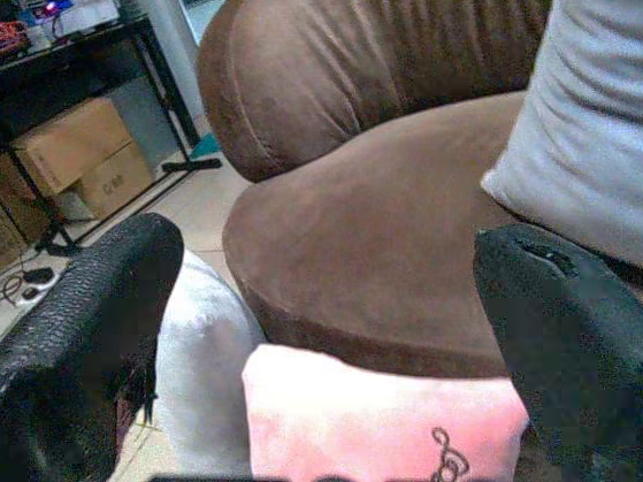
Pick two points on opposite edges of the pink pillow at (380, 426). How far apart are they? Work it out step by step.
Actual span ≈ 25.2 cm
Endpoints: (248, 408), (519, 445)
Span in pixels = sqrt((519 - 248)^2 + (445 - 408)^2) = 274 px
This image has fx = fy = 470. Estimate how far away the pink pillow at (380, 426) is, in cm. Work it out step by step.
Depth = focal length * actual span / span in pixels = 470 * 25.2 / 274 = 43.2 cm
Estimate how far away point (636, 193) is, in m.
0.320
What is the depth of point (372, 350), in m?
0.439
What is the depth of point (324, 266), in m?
0.493
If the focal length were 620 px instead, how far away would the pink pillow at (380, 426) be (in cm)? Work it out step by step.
Depth = focal length * actual span / span in pixels = 620 * 25.2 / 274 = 57.0 cm
